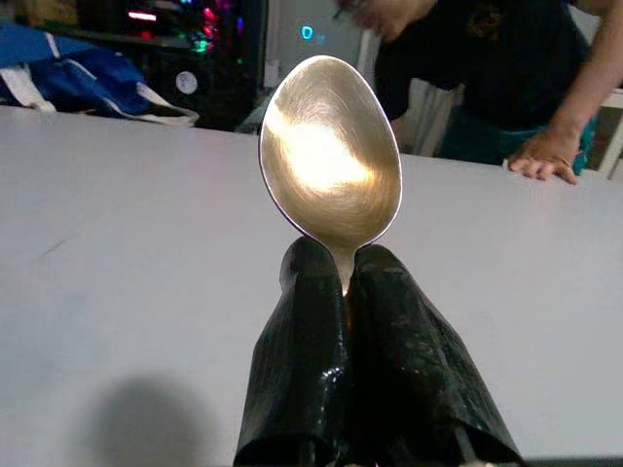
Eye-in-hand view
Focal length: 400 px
what is distance of the gold spoon located at (331, 161) to the camera
[mm] No need to be exact.
Answer:
Around 123 millimetres
From the camera's viewpoint, is the spot at pixel (66, 431) closer in than the spot at pixel (269, 127)? Write 1 for yes and 0 for no.
Answer:
0
Which one is more in the foreground, the spot at pixel (61, 419) or the spot at pixel (340, 288)?
Answer:
The spot at pixel (340, 288)
Distance from camera: which is greater, the spot at pixel (29, 351) or the spot at pixel (394, 326)?
Answer:
The spot at pixel (29, 351)
Tell me the distance from the viewpoint to the spot at pixel (54, 402). [mm] No need to be exact.
Answer:
Around 151 millimetres
What's the length of the vector from the gold spoon located at (331, 161) to the spot at pixel (269, 127) in mm? No need to be exact.
Answer:
Around 23 millimetres
